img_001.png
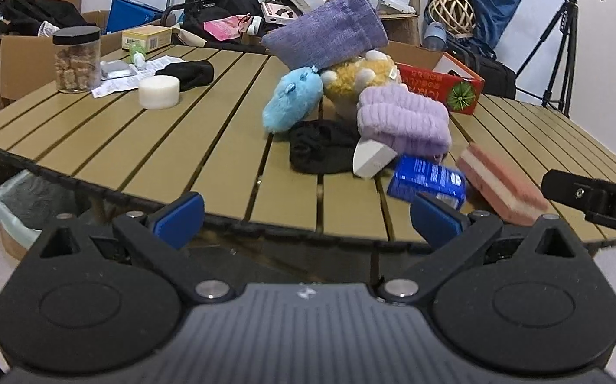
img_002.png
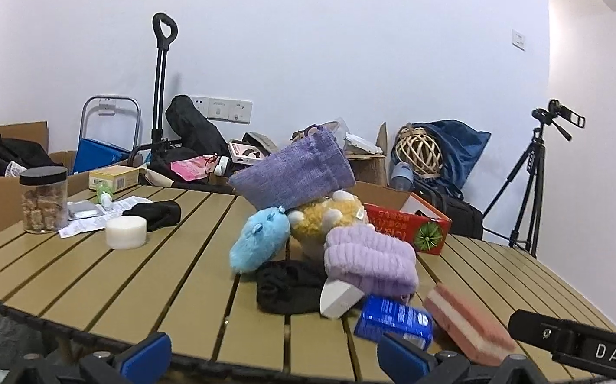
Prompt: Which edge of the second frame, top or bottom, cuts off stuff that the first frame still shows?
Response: bottom

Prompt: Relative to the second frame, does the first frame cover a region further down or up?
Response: down

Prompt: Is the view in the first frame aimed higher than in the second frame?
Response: no

